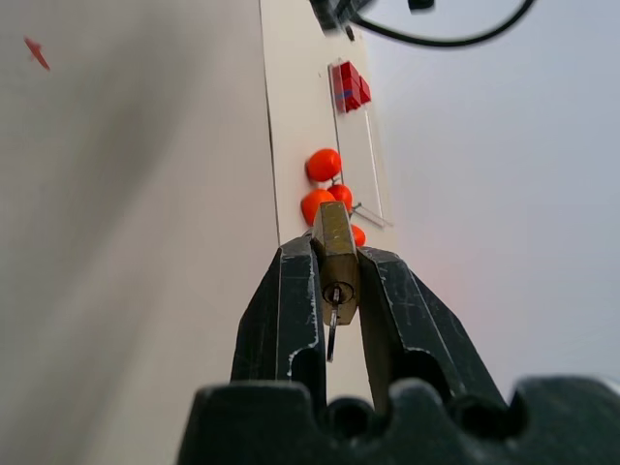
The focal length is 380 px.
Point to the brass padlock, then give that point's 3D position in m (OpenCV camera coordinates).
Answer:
(336, 256), at (0.007, 0.005, 0.088)

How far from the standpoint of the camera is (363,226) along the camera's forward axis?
0.54m

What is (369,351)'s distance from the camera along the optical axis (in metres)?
0.08

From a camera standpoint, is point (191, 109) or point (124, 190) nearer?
point (124, 190)

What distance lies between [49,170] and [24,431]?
115 mm

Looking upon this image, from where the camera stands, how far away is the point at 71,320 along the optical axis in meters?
0.18

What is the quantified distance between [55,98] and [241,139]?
0.16 meters

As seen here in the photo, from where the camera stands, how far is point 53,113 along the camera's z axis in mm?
190

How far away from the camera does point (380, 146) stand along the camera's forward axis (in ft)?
2.25

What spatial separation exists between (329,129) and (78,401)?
1.441 ft

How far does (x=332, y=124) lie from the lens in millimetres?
543

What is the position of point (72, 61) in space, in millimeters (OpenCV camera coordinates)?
(-129, -94, 205)

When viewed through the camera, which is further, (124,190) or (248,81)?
(248,81)

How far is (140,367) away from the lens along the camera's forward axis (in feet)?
0.66

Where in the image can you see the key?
(331,334)

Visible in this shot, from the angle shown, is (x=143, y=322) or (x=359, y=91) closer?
(x=143, y=322)

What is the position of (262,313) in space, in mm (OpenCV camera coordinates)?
(-8, 14, 68)

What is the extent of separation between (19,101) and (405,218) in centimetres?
55.7

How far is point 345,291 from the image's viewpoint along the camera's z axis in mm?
90
